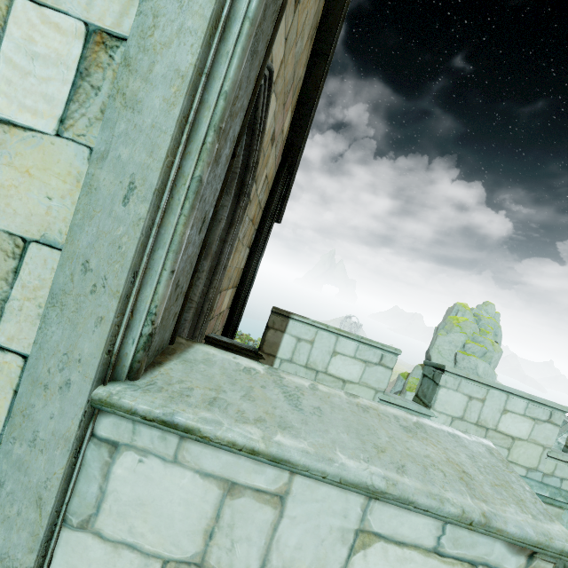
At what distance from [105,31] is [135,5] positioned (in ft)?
0.52

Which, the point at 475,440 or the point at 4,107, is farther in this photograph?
the point at 475,440

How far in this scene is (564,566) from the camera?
71.6 inches

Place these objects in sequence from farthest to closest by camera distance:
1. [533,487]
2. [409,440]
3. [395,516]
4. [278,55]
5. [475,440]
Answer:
[533,487] > [278,55] > [475,440] > [409,440] > [395,516]

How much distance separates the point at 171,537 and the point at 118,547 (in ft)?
0.81

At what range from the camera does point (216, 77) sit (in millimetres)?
1188

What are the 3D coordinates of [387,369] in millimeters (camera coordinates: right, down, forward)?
(1701, 1409, 4672)

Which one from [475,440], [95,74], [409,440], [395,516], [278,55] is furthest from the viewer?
[278,55]

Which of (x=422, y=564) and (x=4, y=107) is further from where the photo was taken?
(x=422, y=564)

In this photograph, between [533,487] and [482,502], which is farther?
[533,487]

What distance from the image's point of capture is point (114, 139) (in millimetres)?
1093

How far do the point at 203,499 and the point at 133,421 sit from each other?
0.46 metres

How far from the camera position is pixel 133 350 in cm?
124

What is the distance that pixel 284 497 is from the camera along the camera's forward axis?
4.12 ft

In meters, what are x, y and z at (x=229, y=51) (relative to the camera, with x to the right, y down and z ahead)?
(-0.23, -0.97, 1.18)

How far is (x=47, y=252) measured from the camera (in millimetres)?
1172

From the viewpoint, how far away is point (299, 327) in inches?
182

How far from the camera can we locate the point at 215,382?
145 centimetres

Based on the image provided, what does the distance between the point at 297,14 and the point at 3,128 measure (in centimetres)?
370

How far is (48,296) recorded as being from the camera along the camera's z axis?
1.12 metres

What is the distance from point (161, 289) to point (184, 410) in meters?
0.52

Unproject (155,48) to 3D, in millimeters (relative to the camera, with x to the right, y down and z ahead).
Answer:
(-487, -895, 1078)

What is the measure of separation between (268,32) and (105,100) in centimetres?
92
